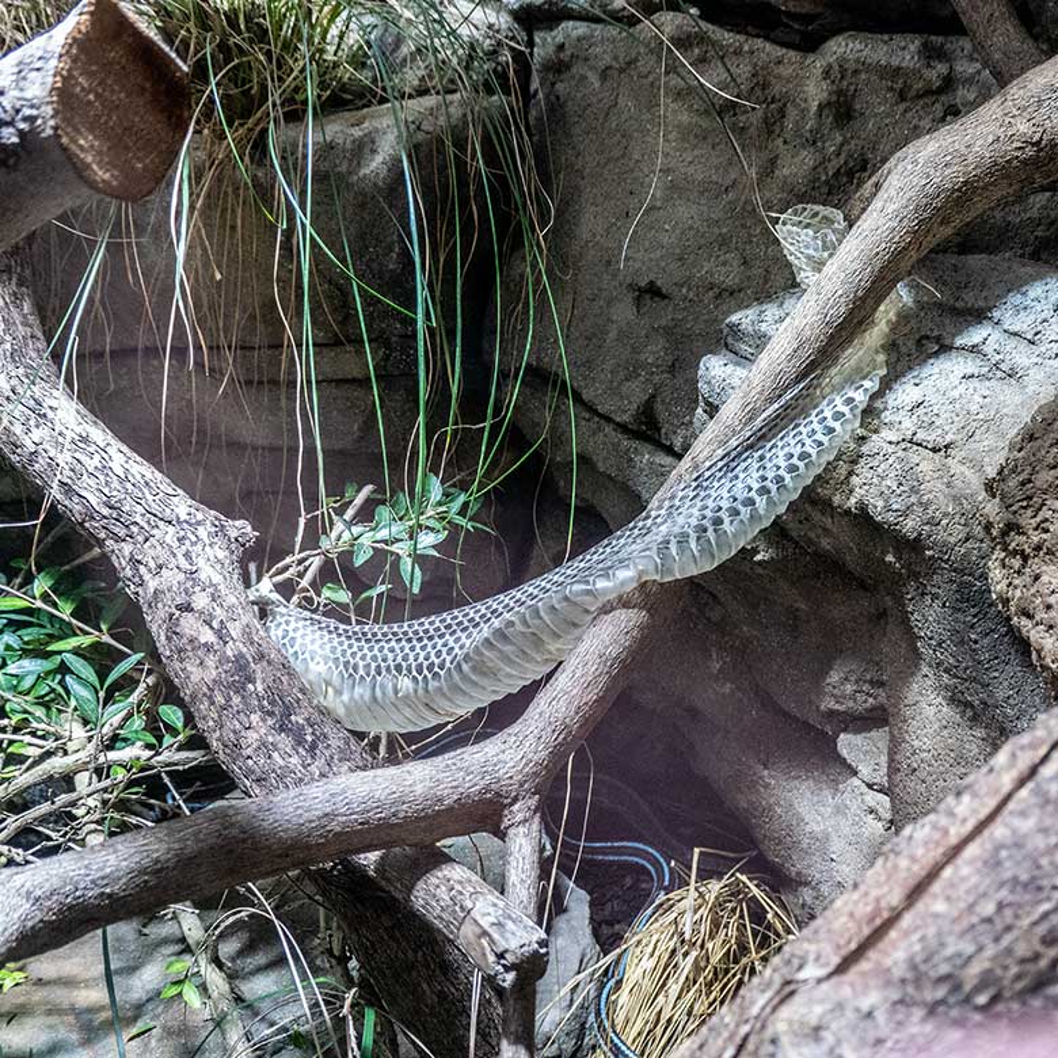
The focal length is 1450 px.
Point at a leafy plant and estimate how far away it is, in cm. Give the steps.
Location: (381, 539)
Edges: (273, 585), (482, 501)
Size in pixels = √((482 − 273)² + (585 − 501)²) = 225 px
True size ≈ 18.7 cm
Distance from the camera = focal length × true size ÷ size in pixels = 1450 × 18.7 ÷ 225 = 120.5 cm
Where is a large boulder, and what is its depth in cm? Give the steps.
Location: (868, 592)
Edges: (776, 863), (988, 261)
Size in pixels = √((988 − 776)² + (863 − 261)²) = 638 px
True size ≈ 45.5 cm
Distance from the camera = focal length × true size ÷ size in pixels = 1450 × 45.5 ÷ 638 = 103.4 cm
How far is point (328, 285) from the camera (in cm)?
130.1
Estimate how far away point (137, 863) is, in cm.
87.9
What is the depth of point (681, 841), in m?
1.29
